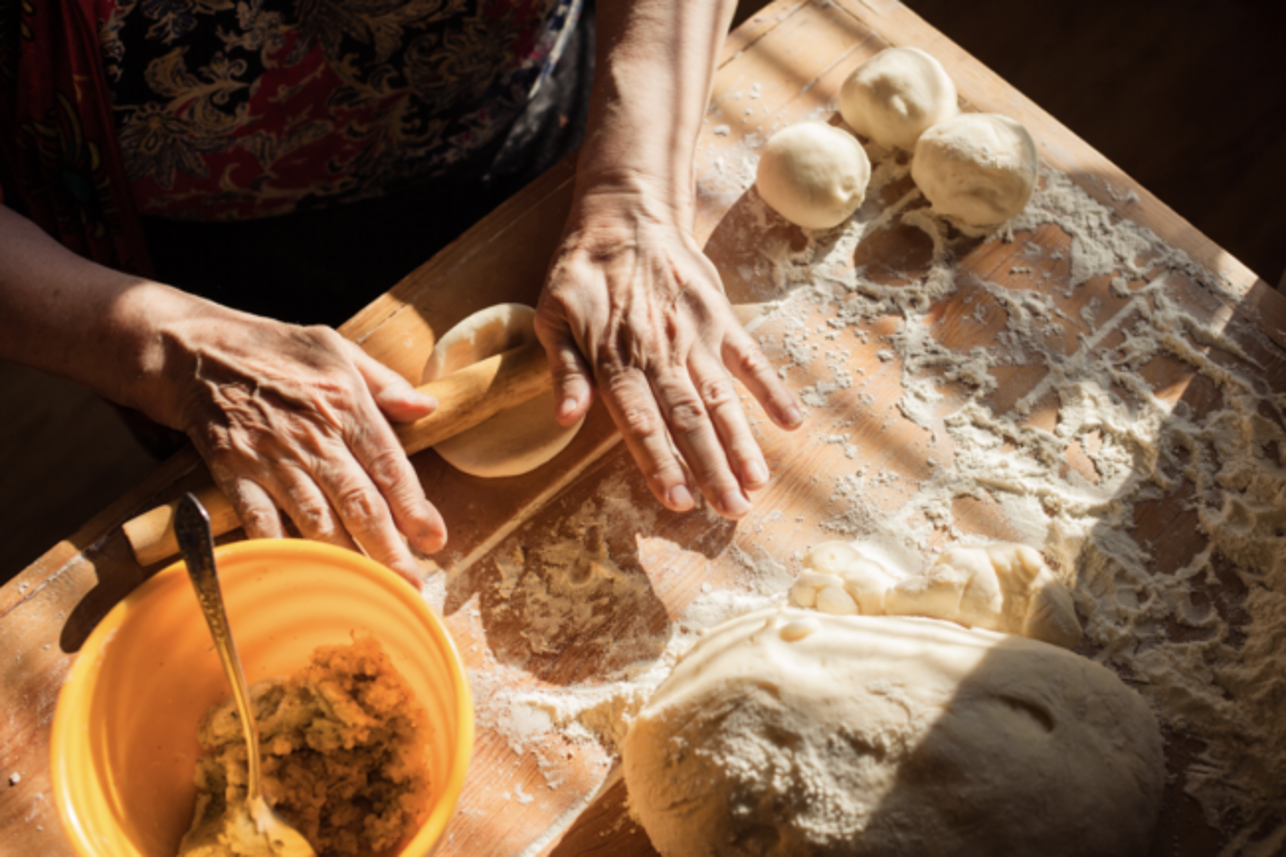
How long is the wooden rolling pin @ 420,434 please?

about 35.4 cm

What's the biggest dimension of the spoon handle?

about 12.4 cm

Guess the length of the kneaded dough lump @ 946,590.

about 13.6 cm

